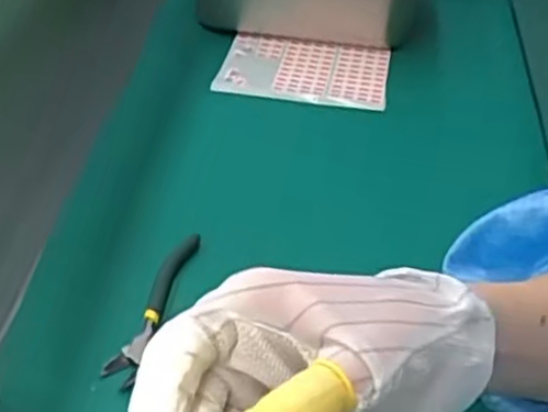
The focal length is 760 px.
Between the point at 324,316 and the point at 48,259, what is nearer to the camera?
the point at 324,316

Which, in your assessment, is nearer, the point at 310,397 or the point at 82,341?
the point at 310,397

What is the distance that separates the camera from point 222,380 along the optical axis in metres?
0.252

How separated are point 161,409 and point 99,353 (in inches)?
25.39

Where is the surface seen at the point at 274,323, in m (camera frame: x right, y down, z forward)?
(0.000, 0.039, 0.250)

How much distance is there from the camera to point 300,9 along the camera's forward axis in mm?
714

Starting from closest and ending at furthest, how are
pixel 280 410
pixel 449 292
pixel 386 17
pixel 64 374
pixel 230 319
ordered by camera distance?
pixel 280 410
pixel 230 319
pixel 449 292
pixel 386 17
pixel 64 374

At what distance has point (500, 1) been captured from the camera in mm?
814

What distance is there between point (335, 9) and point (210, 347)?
0.526 metres

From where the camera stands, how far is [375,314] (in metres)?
0.252

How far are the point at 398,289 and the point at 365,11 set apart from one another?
488 mm

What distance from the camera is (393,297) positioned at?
0.265 m

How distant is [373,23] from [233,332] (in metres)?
0.532

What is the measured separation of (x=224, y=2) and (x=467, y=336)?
1.748 feet

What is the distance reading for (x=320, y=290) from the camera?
0.258m

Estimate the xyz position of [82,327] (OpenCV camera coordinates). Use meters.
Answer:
(-0.209, 0.133, 0.825)

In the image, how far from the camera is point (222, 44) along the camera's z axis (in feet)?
2.503

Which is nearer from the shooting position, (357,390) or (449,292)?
(357,390)

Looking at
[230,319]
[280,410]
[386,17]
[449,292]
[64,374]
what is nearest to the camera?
[280,410]

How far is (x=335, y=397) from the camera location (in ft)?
0.737

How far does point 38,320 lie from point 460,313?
631mm

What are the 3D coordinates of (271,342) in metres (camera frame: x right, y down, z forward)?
(-0.001, 0.045, 0.249)

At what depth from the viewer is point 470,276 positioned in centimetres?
45.6
